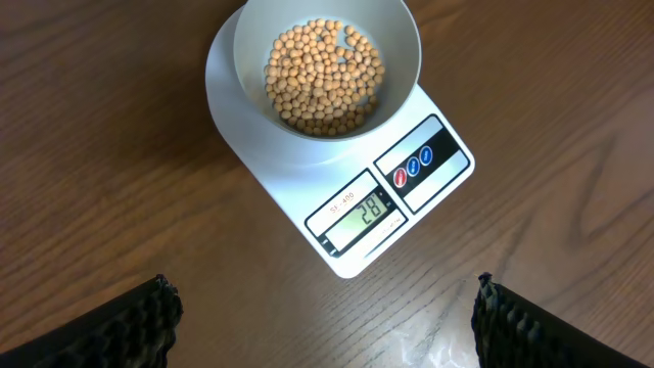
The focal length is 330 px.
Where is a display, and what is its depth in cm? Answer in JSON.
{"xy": [371, 209], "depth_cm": 26.7}
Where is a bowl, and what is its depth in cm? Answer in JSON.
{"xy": [380, 18], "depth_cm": 23.5}
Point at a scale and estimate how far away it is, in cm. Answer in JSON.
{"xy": [355, 188], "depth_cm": 26.5}
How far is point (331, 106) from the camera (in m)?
0.24
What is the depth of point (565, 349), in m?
0.07
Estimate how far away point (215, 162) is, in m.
0.28
